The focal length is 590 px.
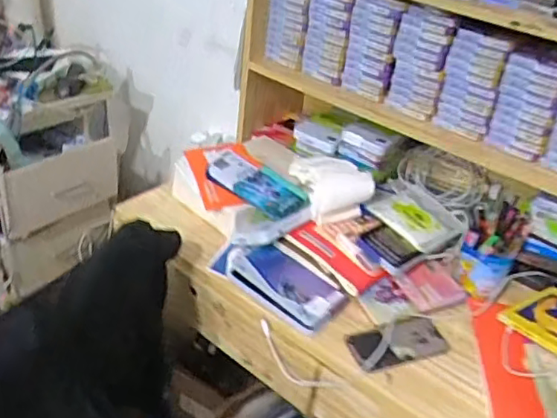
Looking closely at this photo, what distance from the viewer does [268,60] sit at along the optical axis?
1207mm

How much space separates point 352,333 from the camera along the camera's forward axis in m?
0.95

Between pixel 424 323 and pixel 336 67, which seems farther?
pixel 336 67

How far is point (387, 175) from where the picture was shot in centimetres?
127.0

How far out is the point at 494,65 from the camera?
989mm

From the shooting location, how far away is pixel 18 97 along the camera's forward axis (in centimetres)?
141.1

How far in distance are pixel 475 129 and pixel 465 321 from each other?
336 millimetres

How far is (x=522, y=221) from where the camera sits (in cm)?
100.4

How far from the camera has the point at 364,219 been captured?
1.10 m

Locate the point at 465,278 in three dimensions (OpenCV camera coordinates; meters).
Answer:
(0.327, 0.121, 1.031)

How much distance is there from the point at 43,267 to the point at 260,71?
830 mm

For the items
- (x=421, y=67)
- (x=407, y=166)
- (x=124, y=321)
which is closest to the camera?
(x=124, y=321)

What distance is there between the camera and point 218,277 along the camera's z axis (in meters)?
1.00

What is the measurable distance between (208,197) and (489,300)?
53.8 cm

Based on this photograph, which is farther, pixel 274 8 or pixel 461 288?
pixel 274 8

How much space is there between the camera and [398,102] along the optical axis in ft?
3.63

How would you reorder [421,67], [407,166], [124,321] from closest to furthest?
1. [124,321]
2. [421,67]
3. [407,166]

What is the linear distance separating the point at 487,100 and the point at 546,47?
0.398 ft

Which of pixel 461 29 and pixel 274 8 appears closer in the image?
pixel 461 29

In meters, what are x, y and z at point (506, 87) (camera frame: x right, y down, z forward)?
(0.389, -0.207, 1.008)

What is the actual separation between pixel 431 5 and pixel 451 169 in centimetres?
40.8

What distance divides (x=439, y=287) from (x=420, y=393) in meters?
0.22

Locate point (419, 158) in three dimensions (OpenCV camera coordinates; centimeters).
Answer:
(29.5, -10.7, 124.0)
